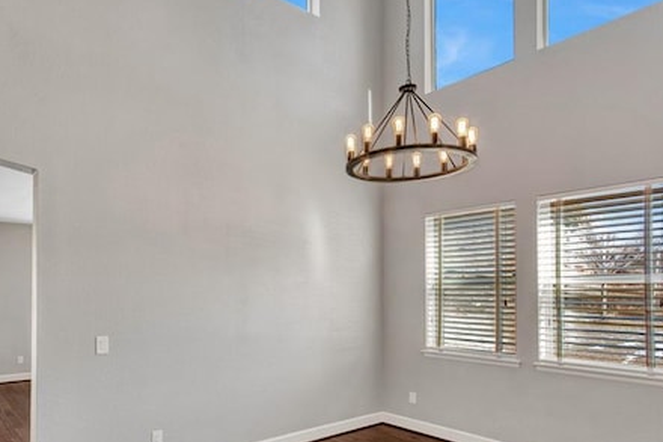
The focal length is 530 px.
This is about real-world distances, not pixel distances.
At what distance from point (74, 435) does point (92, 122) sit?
7.41ft

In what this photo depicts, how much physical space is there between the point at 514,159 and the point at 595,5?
1408 millimetres

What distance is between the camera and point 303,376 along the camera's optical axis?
5.29 meters

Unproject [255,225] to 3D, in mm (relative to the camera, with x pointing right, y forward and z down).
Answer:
(-720, 4931, 41)

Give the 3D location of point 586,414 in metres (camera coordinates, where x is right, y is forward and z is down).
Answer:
(2.00, 4.49, 1.52)

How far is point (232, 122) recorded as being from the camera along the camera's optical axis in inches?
189

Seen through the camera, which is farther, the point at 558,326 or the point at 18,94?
the point at 558,326

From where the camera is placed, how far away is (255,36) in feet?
16.5

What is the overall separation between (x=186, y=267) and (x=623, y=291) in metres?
3.46

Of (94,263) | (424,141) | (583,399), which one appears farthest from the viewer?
(424,141)

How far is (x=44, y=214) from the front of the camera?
11.5ft

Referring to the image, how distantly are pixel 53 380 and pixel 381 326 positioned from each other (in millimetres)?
3575

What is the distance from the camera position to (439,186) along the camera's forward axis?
5.65 m

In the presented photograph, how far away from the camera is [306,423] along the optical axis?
17.3 feet

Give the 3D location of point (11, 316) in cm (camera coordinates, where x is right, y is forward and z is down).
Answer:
(-538, 847, 160)

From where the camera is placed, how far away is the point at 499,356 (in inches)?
201

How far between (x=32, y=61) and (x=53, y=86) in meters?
0.21

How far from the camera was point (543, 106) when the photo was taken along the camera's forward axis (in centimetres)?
489

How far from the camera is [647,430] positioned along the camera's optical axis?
4.18m

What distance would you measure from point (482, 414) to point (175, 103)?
396cm

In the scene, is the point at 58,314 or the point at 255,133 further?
the point at 255,133

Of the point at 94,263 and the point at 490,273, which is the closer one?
the point at 94,263

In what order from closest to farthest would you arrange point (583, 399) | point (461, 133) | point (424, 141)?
point (461, 133)
point (583, 399)
point (424, 141)
